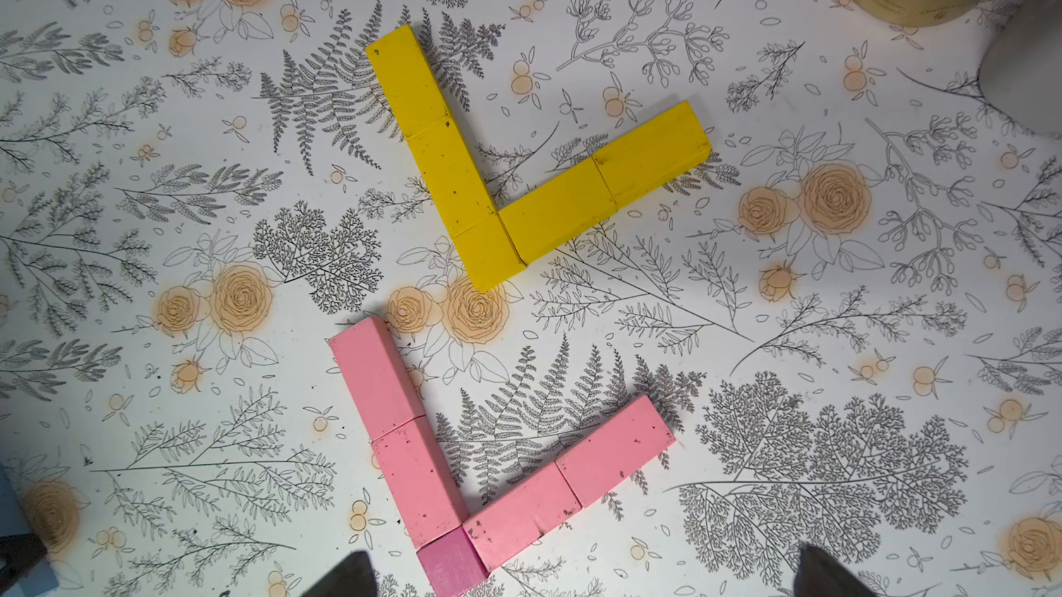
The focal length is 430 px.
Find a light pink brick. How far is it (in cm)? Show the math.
Location: (362, 347)
Edges: (352, 325), (398, 426)
Size in pixels = √((398 - 352)² + (426 - 325)²) = 111 px
Physical size ≈ 6.0 cm
Distance = focal length × physical size / size in pixels = 430 × 6.0 / 111 = 23.2 cm
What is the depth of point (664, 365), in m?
0.247
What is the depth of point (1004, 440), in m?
0.233
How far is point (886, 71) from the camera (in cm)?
24.9
